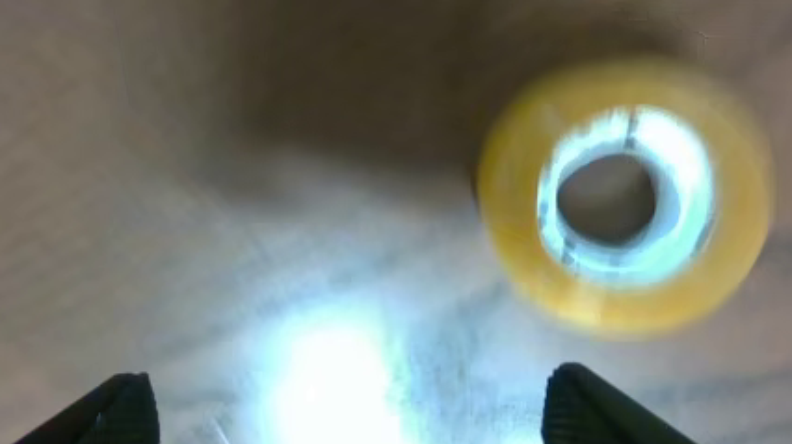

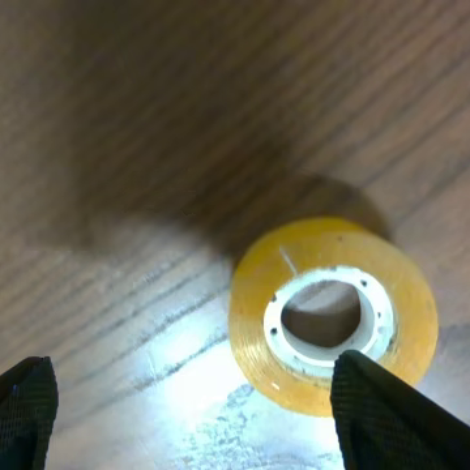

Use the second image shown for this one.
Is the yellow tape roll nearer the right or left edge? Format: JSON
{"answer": "right"}
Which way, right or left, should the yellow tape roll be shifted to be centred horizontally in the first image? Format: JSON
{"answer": "left"}
